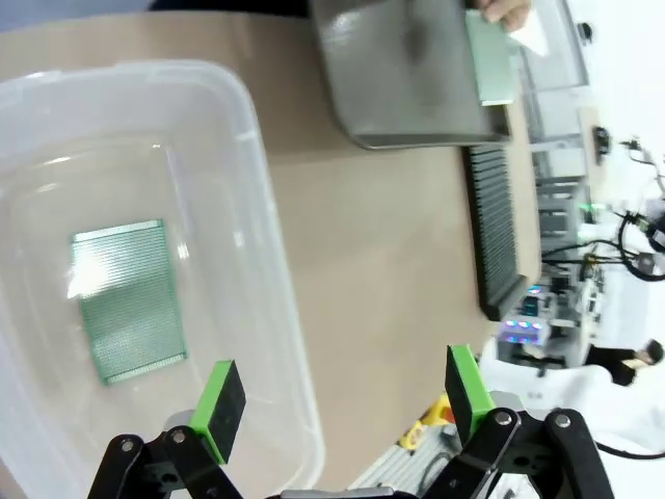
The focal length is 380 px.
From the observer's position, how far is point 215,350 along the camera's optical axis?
326 mm

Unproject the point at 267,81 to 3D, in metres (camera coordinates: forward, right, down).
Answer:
(0.355, -0.067, -0.177)

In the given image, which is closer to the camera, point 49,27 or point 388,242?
point 49,27

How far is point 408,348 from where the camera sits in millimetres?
538

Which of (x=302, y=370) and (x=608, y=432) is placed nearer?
(x=302, y=370)

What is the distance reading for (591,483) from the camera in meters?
0.06

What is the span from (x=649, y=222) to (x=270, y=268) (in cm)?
75.9

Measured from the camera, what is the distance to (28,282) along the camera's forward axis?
8.39 inches

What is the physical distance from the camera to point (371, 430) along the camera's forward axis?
487mm

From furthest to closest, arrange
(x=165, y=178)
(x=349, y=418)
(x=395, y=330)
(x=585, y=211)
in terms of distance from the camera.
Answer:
(x=585, y=211)
(x=395, y=330)
(x=349, y=418)
(x=165, y=178)

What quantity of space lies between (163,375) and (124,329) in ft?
0.18

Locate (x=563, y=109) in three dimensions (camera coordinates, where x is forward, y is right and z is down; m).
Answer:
(3.152, 2.363, -1.485)

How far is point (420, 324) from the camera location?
556 mm

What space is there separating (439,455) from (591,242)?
77.57 inches

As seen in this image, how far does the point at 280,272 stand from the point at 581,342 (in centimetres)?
277.2

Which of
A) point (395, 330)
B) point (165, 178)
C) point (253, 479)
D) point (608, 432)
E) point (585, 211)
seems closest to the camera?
point (165, 178)

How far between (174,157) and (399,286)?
13.45 inches

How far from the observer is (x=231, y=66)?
12.79 inches

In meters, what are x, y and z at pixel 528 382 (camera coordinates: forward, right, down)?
(0.854, 0.510, 0.332)

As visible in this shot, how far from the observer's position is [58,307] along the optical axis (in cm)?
23.0

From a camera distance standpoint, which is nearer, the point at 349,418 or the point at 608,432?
the point at 349,418

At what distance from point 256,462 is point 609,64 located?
14.636ft

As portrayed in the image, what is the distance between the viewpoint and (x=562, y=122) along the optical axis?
10.550 feet
